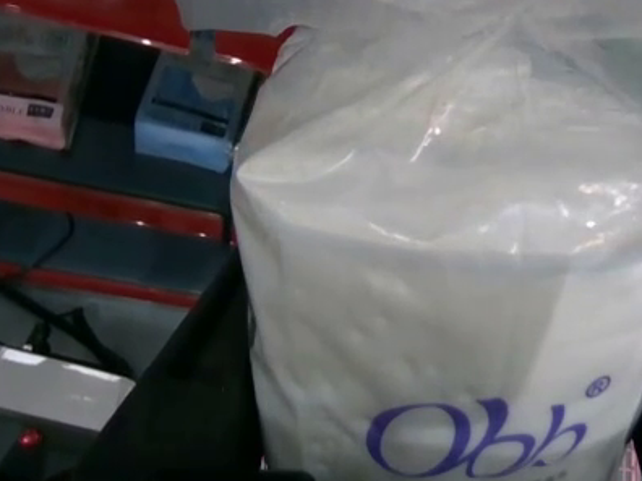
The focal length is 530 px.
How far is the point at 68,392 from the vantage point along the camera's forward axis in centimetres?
99.9

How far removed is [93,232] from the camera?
1122 mm

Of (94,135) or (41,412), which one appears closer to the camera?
(94,135)

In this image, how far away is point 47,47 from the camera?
0.73 m

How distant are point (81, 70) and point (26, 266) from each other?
0.52 meters

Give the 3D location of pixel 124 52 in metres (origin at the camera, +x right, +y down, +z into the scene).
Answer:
(-0.262, -0.255, 0.765)

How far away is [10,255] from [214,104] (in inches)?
24.20

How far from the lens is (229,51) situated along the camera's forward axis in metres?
0.35

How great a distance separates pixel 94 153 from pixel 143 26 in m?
0.44

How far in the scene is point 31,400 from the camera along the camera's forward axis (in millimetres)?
969

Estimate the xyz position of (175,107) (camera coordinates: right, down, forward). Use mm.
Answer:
(-184, -172, 722)

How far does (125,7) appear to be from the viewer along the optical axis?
0.33 metres

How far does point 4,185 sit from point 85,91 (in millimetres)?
157

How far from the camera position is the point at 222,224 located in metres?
0.74

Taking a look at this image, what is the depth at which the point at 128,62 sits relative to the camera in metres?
0.76

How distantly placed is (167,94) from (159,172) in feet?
0.33

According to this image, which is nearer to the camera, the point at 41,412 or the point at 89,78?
the point at 89,78

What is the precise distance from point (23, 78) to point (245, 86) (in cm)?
26.7

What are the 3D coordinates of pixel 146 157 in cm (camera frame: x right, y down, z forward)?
(-22.6, -10.9, 74.4)

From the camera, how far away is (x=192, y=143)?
722mm
